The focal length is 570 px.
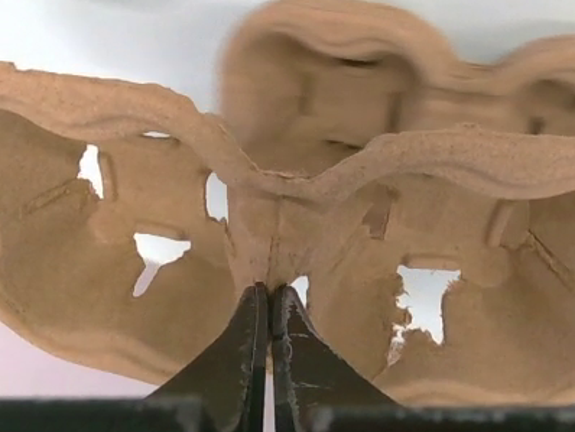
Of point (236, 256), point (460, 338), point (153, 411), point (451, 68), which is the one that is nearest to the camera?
point (153, 411)

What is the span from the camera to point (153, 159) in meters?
0.187

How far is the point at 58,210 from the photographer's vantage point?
0.197 metres

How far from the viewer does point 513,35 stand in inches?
9.99

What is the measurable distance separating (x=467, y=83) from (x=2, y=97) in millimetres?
159

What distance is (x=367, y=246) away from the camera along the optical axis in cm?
18.5

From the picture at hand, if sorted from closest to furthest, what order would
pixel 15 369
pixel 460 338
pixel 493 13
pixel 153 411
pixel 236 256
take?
pixel 153 411 → pixel 236 256 → pixel 460 338 → pixel 493 13 → pixel 15 369

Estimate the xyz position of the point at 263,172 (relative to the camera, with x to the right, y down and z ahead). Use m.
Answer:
(-0.006, -0.011, 0.142)

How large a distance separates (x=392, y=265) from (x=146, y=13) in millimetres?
212

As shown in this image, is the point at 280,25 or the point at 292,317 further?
the point at 280,25

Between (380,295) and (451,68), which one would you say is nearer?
(380,295)

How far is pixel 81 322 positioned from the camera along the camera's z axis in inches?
7.60

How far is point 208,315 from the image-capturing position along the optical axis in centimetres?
19.4

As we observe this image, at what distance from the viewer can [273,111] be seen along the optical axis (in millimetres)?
265

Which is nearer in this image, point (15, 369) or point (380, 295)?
point (380, 295)

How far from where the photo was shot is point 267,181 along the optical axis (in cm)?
14.1

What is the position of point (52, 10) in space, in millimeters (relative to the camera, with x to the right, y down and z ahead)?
(-141, -123, 339)

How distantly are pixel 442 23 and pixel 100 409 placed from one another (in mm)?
263

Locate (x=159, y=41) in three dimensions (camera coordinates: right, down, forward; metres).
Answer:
(-0.073, -0.099, 0.322)

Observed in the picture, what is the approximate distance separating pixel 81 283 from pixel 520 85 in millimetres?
175

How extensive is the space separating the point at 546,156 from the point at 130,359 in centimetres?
14.1

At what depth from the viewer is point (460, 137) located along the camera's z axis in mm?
129
